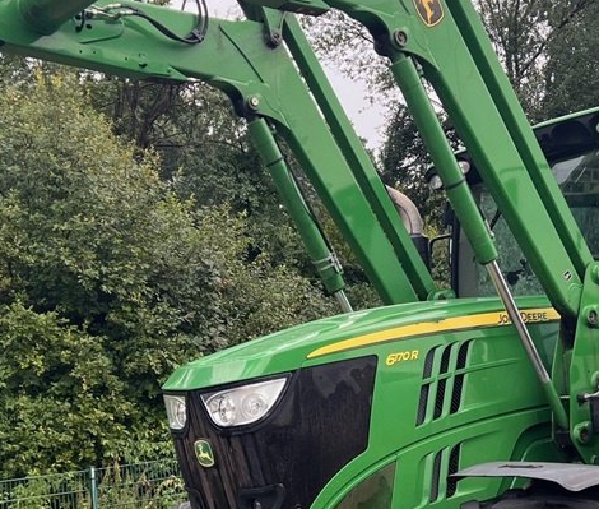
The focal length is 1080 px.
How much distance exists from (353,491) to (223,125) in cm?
1914

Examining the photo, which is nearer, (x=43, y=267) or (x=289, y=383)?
(x=289, y=383)

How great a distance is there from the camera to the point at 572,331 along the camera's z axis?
4.03 metres

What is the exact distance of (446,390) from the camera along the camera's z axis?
12.7ft

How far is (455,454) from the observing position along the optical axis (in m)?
3.85

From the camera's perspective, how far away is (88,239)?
46.4 ft

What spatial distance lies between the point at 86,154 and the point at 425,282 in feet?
34.5

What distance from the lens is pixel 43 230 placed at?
14.1 m

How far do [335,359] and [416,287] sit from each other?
4.08 feet

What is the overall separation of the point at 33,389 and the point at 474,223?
1031 cm

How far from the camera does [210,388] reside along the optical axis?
3802 millimetres

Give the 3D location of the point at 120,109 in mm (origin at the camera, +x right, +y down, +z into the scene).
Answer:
(-3669, -3010, 23261)

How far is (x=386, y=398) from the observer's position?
12.3 ft

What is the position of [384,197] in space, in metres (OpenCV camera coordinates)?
(0.38, -0.26, 4.85)

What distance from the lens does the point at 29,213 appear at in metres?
14.2

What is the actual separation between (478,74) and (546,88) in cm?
2256

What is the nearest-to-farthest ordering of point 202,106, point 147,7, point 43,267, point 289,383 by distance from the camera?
1. point 289,383
2. point 147,7
3. point 43,267
4. point 202,106

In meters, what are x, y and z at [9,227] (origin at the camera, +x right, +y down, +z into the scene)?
(-3.55, -0.32, 13.95)

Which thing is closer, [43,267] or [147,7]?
[147,7]

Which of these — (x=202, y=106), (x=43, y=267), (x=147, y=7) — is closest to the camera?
(x=147, y=7)

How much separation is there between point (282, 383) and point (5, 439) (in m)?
9.48

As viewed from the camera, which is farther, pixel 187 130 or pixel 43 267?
pixel 187 130

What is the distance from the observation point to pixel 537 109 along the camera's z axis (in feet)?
83.8
